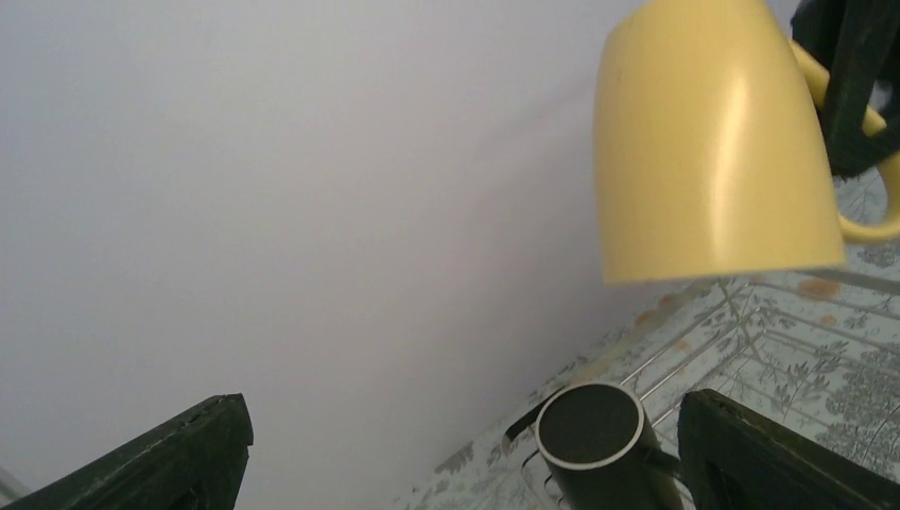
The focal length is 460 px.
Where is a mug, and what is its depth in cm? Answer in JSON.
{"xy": [613, 472], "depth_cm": 30.4}
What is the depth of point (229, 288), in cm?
44.5
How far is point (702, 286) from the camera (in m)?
0.606
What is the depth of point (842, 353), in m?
0.431
